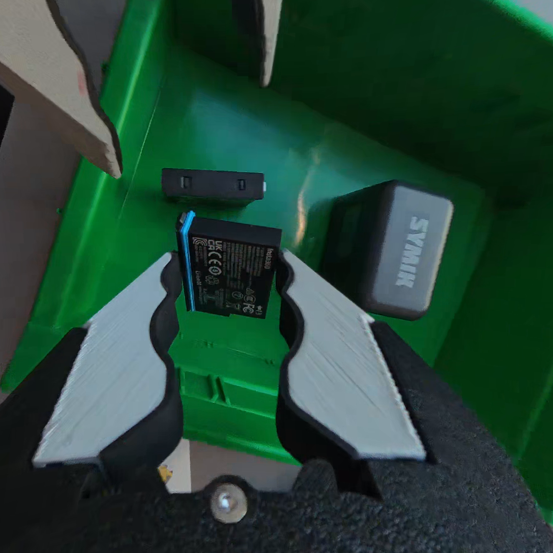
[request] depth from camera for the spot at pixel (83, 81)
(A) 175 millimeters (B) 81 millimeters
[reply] B
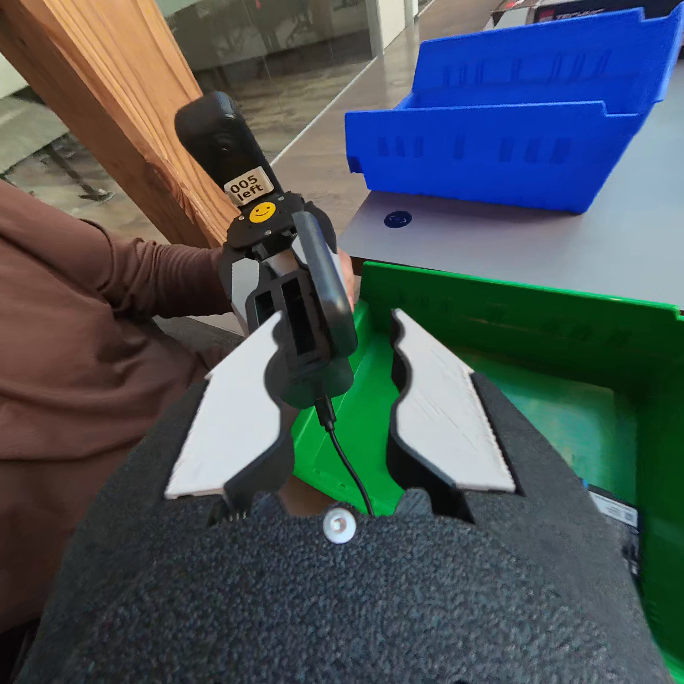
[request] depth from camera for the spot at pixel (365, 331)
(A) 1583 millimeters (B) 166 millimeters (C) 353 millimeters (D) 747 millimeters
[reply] C
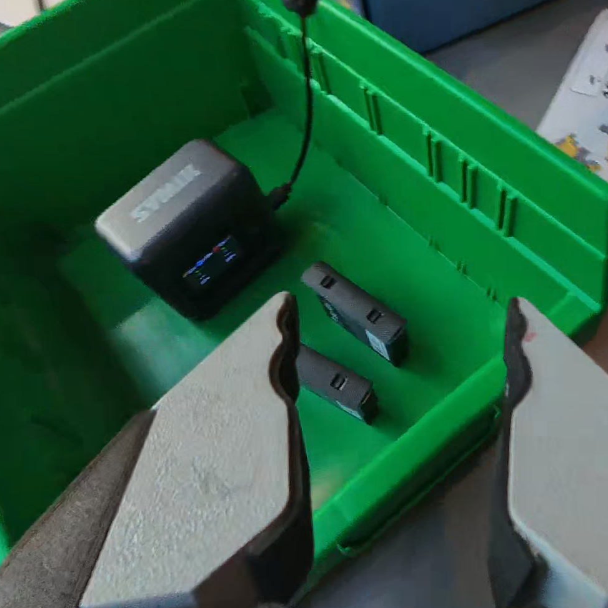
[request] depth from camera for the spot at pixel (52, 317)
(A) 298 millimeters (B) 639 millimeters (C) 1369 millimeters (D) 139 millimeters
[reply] A
